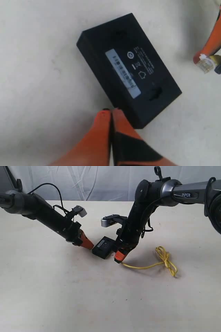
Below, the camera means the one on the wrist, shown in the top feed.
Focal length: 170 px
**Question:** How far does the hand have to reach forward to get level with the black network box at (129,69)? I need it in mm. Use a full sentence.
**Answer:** Along the gripper's pointing direction, the black network box at (129,69) lies ahead of the fingertips by 22 mm.

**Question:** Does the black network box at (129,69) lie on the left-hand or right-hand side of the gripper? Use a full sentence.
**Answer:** The black network box at (129,69) lies to the gripper's right.

